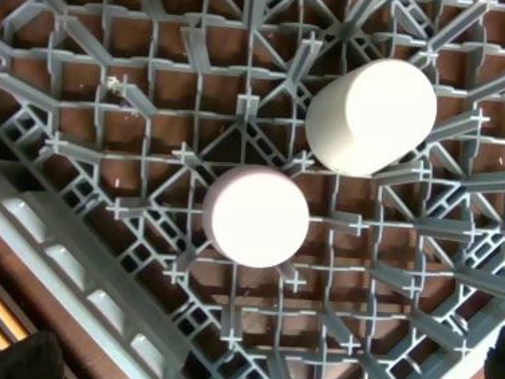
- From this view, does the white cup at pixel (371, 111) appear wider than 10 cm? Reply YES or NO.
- NO
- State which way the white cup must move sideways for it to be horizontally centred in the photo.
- left
